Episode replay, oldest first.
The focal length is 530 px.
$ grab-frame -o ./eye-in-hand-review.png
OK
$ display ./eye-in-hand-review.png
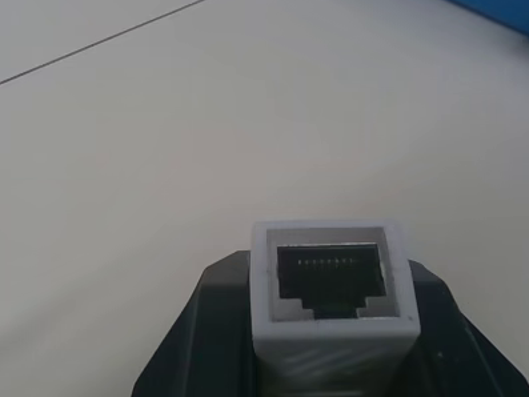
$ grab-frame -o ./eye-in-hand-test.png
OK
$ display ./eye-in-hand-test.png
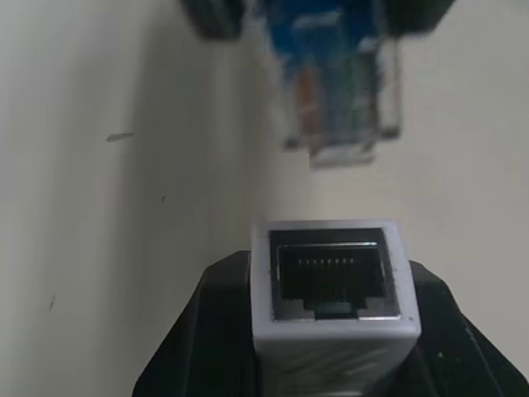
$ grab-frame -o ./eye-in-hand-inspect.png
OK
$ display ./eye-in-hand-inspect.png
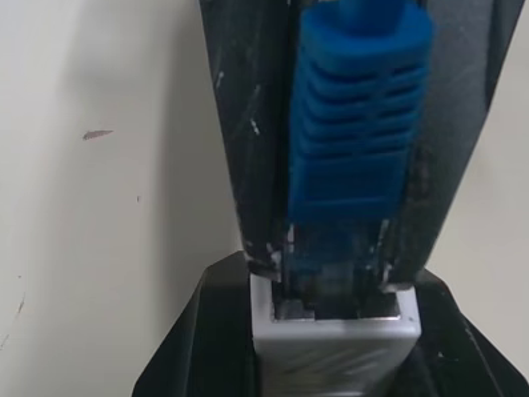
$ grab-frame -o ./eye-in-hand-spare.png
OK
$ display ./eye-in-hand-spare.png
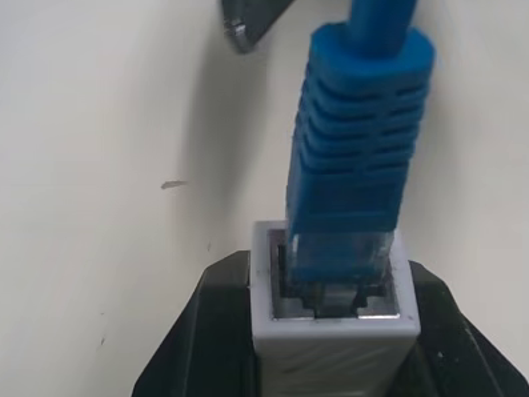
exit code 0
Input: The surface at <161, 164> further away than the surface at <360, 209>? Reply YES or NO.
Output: YES
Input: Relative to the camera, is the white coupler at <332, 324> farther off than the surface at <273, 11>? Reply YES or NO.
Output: NO
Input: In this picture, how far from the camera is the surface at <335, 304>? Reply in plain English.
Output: Around 67 mm.
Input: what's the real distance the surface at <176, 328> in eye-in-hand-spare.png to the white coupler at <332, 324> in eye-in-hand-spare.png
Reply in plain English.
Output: They're about 21 mm apart.
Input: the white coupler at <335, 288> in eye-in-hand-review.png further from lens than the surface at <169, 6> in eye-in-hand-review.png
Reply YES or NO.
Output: NO
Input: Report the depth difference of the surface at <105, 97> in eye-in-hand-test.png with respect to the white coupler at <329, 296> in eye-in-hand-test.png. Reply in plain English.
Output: 74 mm behind.
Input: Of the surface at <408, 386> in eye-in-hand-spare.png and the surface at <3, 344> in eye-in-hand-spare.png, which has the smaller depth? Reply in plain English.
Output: The surface at <408, 386> in eye-in-hand-spare.png, it seems.
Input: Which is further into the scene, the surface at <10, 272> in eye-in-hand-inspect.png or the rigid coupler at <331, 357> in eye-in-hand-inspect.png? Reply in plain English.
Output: The surface at <10, 272> in eye-in-hand-inspect.png sits farther back.
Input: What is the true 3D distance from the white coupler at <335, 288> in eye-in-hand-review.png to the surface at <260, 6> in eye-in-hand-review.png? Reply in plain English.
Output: I get 139 mm.
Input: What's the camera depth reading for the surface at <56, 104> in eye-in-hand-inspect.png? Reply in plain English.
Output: The depth is 142 mm.
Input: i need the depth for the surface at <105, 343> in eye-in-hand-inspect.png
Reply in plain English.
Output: 99 mm or so.
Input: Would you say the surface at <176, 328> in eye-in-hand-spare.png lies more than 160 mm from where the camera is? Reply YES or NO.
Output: NO
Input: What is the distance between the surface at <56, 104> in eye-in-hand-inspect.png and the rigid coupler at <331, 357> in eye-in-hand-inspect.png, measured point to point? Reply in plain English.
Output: Looks like 109 mm.
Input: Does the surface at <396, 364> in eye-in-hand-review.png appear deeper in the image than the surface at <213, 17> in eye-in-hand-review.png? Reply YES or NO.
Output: NO
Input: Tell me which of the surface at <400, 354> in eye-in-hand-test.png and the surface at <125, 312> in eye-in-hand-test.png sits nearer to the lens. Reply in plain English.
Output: The surface at <400, 354> in eye-in-hand-test.png, by the look of it.
